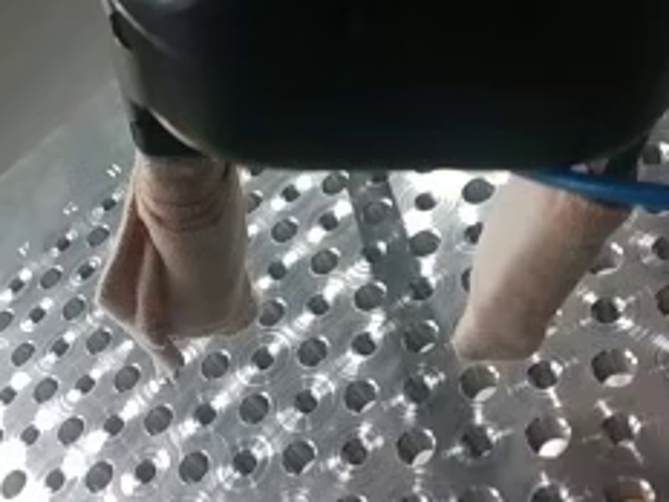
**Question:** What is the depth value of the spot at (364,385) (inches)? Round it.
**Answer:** That's 8 inches.

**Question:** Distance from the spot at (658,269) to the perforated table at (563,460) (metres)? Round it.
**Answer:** They're about 0.05 metres apart.

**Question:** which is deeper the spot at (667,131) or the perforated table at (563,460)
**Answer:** That would be the spot at (667,131).

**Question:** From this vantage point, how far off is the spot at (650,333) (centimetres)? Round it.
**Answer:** Around 18 centimetres.

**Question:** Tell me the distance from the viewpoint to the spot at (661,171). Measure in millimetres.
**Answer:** Close to 206 millimetres.

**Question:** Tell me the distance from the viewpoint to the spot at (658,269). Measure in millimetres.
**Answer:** About 191 millimetres from the camera.

